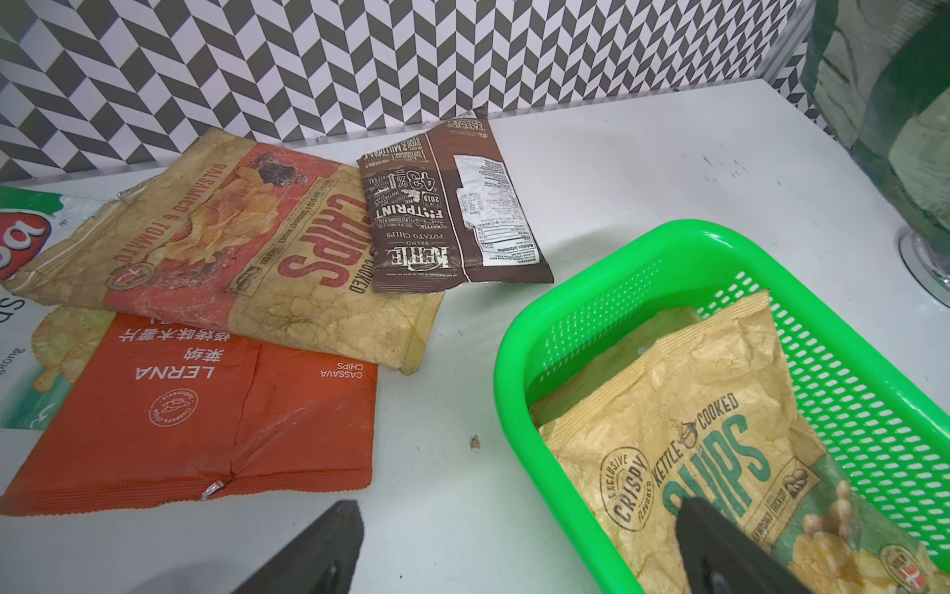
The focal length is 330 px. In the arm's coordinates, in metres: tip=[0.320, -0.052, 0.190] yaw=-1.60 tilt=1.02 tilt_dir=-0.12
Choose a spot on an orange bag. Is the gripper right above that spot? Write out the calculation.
Orange bag: at (196, 413)
Where the gripper would land: (469, 518)
Offset right in the picture ≈ -0.189 m
Offset up in the picture ≈ 0.058 m
Picture right, in the arm's axes = (cos(yaw), sin(yaw)) = (cos(-1.60), sin(-1.60)) = (-0.029, -1.000)
Picture up, in the arm's axes = (-sin(yaw), cos(yaw)) = (1.000, -0.029)
Move = offset right * picture right + offset up * picture up = -0.189 * (-0.029, -1.000) + 0.058 * (1.000, -0.029) = (0.063, 0.187) m
Target = tip + move = (0.320, -0.052) + (0.063, 0.187) = (0.383, 0.135) m
Length of the move = sqrt(0.063^2 + 0.187^2) = 0.197 m
Lined up (within 0.02 m)? 0.197 >= 0.02, so no
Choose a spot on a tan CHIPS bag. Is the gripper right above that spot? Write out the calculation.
Tan CHIPS bag: at (232, 246)
Where the gripper would land: (469, 518)
Offset right in the picture ≈ -0.204 m
Offset up in the picture ≈ 0.181 m
Picture right, in the arm's axes = (cos(yaw), sin(yaw)) = (cos(-1.60), sin(-1.60)) = (-0.029, -1.000)
Picture up, in the arm's axes = (-sin(yaw), cos(yaw)) = (1.000, -0.029)
Move = offset right * picture right + offset up * picture up = -0.204 * (-0.029, -1.000) + 0.181 * (1.000, -0.029) = (0.187, 0.199) m
Target = tip + move = (0.320, -0.052) + (0.187, 0.199) = (0.507, 0.147) m
Length of the move = sqrt(0.187^2 + 0.199^2) = 0.273 m
Lined up (within 0.02 m)? 0.273 >= 0.02, so no
